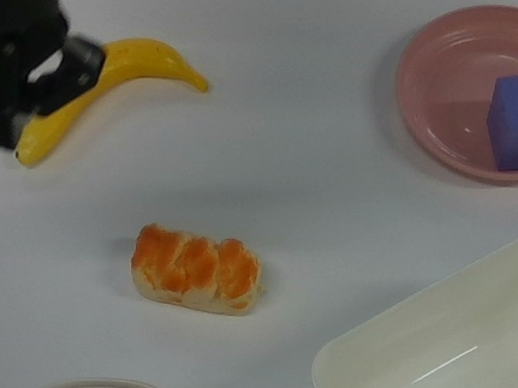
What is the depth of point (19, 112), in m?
0.67
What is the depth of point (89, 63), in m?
0.62
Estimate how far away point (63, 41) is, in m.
0.61
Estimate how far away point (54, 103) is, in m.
0.65
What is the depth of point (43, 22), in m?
0.59
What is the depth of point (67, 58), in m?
0.62
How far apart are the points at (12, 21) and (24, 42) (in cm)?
3.9
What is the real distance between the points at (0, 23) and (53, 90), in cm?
7.3
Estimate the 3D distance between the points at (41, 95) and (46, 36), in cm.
4.9
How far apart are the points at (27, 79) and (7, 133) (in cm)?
3.9
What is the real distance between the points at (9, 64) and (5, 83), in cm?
2.1
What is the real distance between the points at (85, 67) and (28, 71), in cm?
3.6
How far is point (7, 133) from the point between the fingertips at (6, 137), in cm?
2.2
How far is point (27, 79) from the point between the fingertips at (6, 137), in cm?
5.4
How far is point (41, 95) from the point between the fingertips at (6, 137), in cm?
7.1
